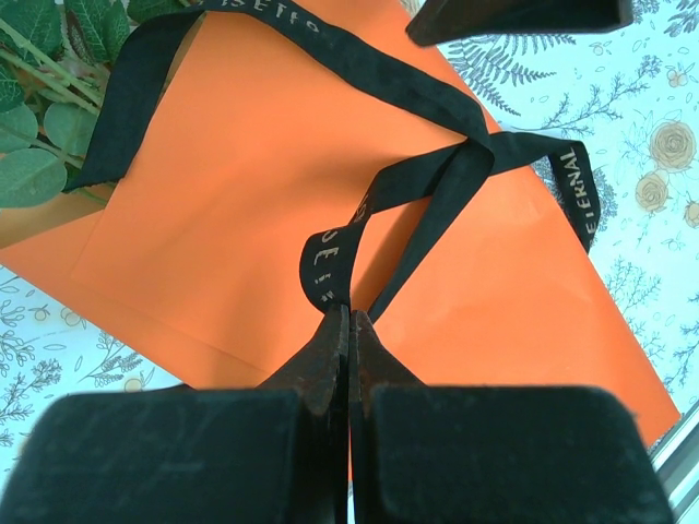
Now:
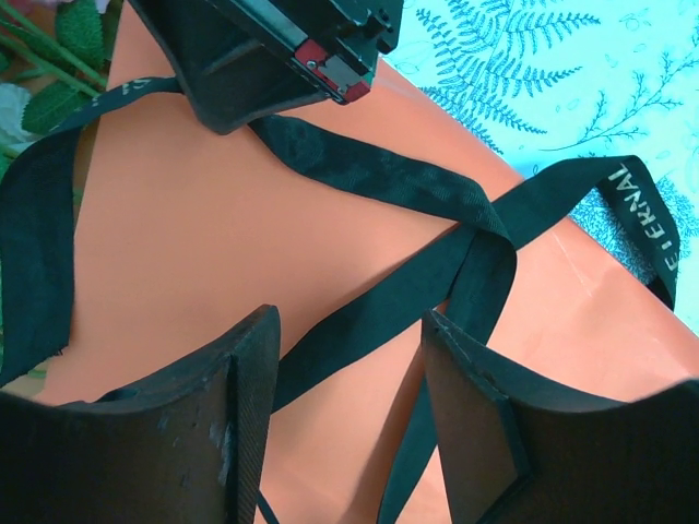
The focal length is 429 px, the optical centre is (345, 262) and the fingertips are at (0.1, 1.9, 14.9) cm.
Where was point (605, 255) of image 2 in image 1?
[550, 198]
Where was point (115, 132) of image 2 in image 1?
[214, 28]
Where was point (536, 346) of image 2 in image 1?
[489, 247]
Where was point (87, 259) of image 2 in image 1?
[163, 118]
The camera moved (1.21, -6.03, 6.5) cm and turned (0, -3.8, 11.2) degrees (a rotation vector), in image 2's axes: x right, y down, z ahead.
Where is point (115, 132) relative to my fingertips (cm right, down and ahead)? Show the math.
In image 1: (214, 28)
Lens distortion: small
With the camera's turn undone = (214, 28) rotated by (0, 3.8, -11.2) degrees = (203, 59)
Shift in x = 203 - 115 = 88 px
Pixels from centre = 203 - 345 = -142 px
Depth = (focal length * move right - pixels from centre * move ahead) / shift = (429 * 1.21 - (-142) * 6.5) / 88 = (519.09 - (-923)) / 88 = 1442.09 / 88 = 16.4 cm
Right of the camera = (x - centre x) * depth / focal length = (115 - 345) * 16.4 / 429 = -8.8 cm
Down from the camera = (y - centre y) * depth / focal length = (132 - 262) * 16.4 / 429 = -5.0 cm
Offset = (right, down, depth) - fingertips = (-8.8, -5.0, 16.4) - (0.1, 1.9, 14.9) = (-8.9, -6.9, 1.5) cm
Would closing now pinch that exact spot? no
